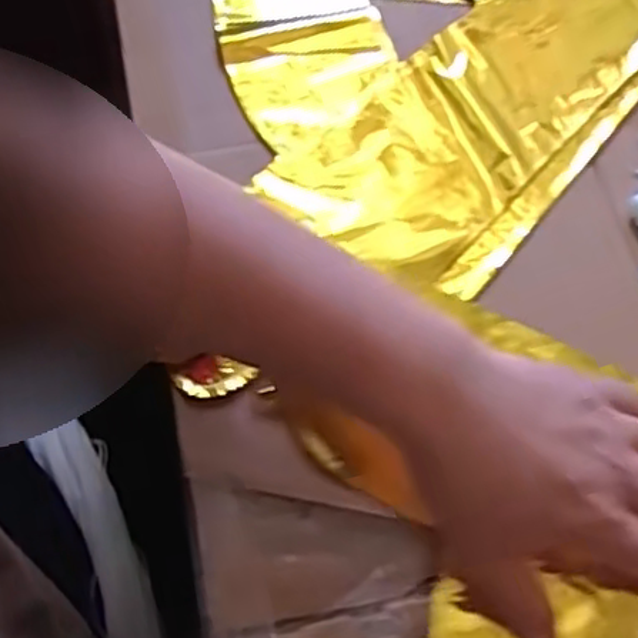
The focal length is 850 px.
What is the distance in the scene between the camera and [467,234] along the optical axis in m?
0.46

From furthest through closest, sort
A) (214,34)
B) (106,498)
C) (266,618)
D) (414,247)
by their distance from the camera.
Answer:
(106,498), (214,34), (414,247), (266,618)

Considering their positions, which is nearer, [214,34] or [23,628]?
[23,628]

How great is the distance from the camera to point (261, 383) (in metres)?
0.42

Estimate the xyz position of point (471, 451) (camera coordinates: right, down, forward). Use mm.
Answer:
(57, 49, 340)

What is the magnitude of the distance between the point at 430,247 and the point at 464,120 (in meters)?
0.09

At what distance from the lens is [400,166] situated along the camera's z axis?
47.9cm

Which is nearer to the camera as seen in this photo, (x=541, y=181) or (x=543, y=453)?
(x=543, y=453)

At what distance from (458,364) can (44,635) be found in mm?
291

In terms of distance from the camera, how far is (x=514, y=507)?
34.3 cm

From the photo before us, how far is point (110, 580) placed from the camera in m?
0.56

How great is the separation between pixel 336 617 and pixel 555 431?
0.419ft

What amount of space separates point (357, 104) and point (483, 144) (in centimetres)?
7.6

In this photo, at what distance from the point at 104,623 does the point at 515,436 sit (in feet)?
1.07

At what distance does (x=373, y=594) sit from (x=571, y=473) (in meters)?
0.11

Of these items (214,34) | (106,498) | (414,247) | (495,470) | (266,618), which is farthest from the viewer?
(106,498)

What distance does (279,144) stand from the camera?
0.48 meters

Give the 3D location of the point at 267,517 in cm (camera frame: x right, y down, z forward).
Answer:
(-2.5, 9.0, 40.4)

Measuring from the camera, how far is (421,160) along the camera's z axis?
480mm

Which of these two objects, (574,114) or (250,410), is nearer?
(250,410)

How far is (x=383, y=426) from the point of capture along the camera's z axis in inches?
13.69

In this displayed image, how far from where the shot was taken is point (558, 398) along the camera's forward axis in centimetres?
36.3

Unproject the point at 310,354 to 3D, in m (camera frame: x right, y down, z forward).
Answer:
(-0.004, 0.014, 0.345)
